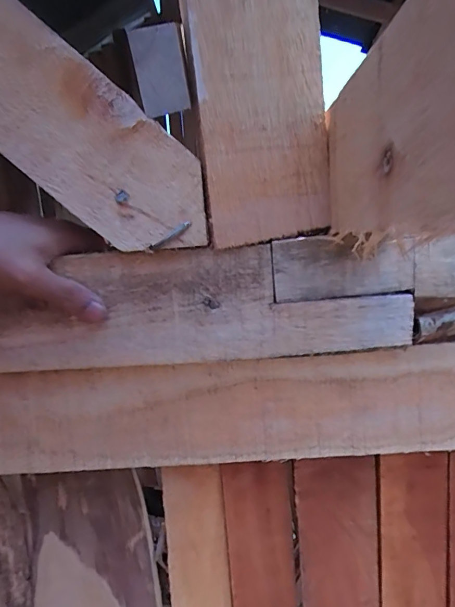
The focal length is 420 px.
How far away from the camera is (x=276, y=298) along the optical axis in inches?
11.88

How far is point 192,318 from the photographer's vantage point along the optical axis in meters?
0.308

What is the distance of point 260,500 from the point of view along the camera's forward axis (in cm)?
36.9

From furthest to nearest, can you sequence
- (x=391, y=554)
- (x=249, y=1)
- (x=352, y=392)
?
(x=391, y=554) → (x=352, y=392) → (x=249, y=1)

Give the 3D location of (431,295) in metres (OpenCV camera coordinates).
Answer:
(0.147, -0.005, 0.301)

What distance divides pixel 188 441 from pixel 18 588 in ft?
0.729

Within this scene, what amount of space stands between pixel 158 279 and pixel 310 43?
190 millimetres

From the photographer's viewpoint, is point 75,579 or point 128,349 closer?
point 128,349

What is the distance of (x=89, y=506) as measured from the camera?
38.1 cm

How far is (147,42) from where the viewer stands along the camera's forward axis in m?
0.263

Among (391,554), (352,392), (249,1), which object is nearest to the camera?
(249,1)

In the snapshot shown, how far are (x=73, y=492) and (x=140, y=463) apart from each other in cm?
8.7

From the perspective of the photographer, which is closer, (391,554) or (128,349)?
(128,349)

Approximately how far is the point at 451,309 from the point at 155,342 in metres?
0.219

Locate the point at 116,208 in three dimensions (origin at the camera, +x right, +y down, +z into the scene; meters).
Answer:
(-0.075, -0.065, 0.283)

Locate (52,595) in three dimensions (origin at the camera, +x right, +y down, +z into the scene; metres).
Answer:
(-0.158, 0.265, 0.378)

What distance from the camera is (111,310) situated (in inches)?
12.01

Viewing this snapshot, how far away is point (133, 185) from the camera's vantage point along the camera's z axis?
0.284 metres

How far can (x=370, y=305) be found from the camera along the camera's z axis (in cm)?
30.3

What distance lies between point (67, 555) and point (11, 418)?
0.142 m

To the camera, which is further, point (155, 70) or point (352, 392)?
point (352, 392)

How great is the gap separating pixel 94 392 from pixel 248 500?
0.167 meters

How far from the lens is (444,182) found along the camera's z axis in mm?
290
